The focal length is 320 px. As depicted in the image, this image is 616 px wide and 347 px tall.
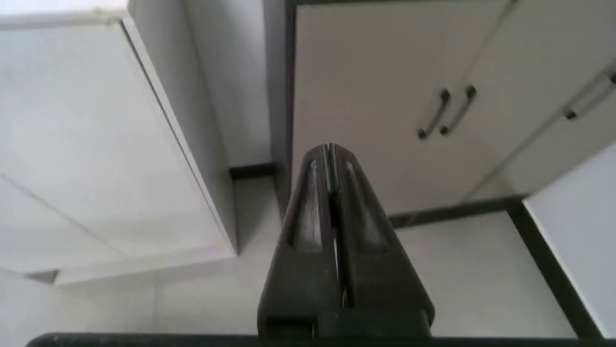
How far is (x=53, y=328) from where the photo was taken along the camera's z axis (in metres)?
0.851

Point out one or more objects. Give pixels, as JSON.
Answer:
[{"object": "floor", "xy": [481, 270]}]
